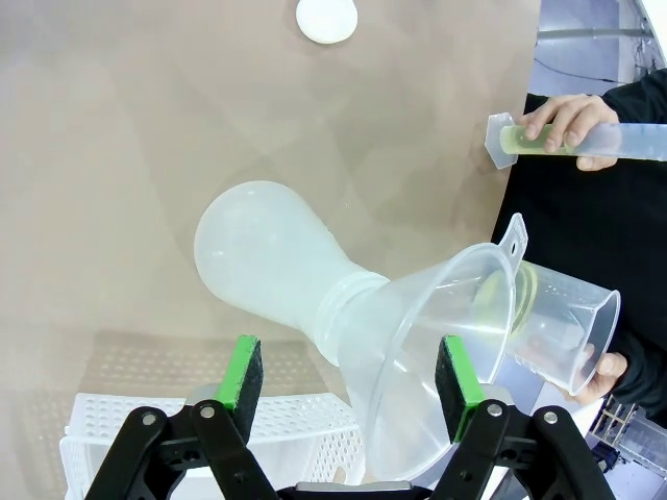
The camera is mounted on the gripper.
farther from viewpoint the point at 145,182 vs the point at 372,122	the point at 372,122
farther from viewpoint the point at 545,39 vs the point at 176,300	the point at 545,39
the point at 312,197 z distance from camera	325 mm
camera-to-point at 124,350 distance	273 mm
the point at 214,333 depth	312 mm
